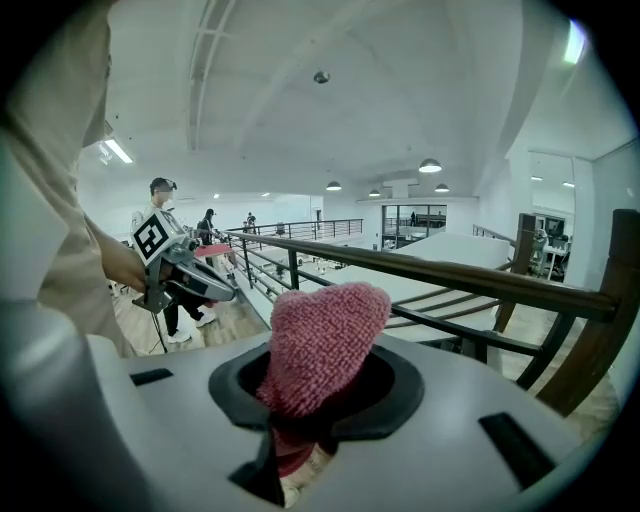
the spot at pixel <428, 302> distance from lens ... 169 cm
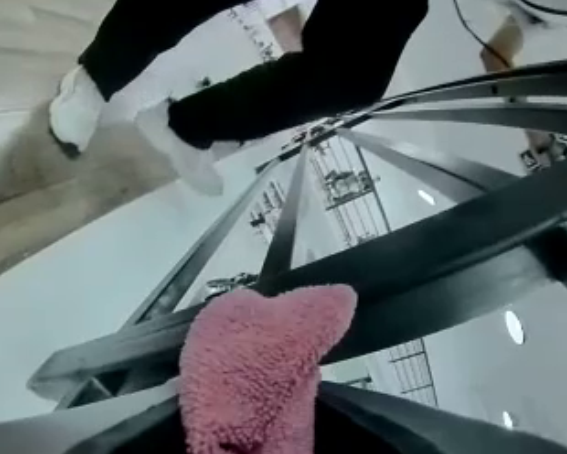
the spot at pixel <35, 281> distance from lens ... 31 cm
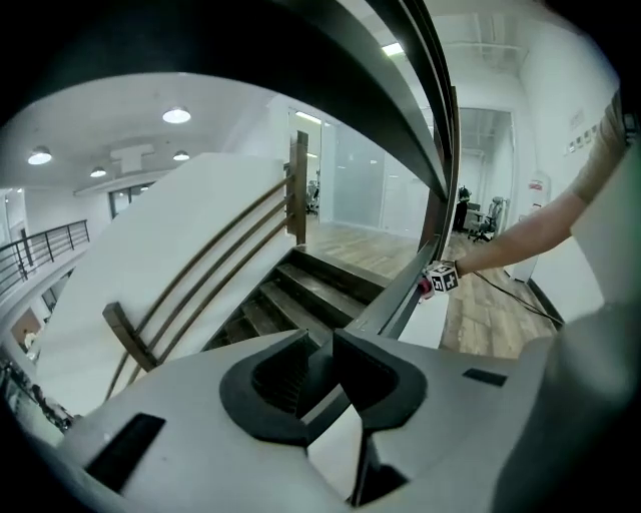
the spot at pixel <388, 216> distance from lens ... 282 cm
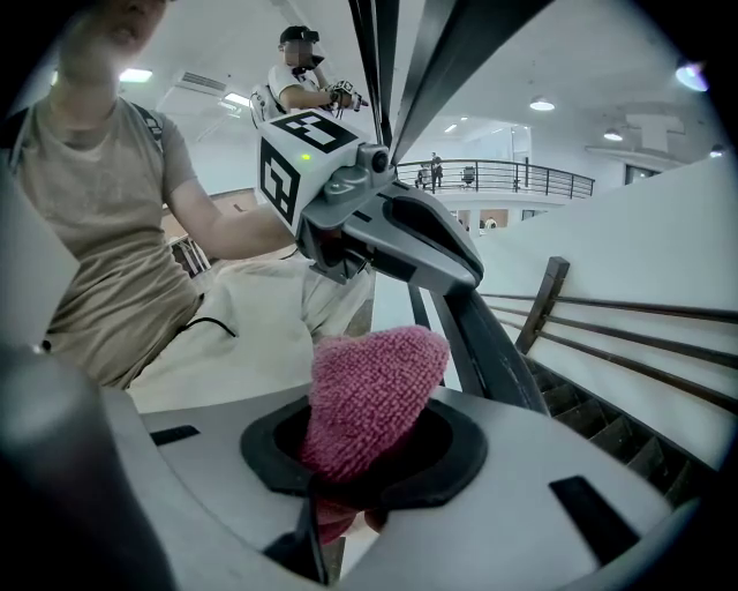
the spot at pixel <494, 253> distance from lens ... 232 cm
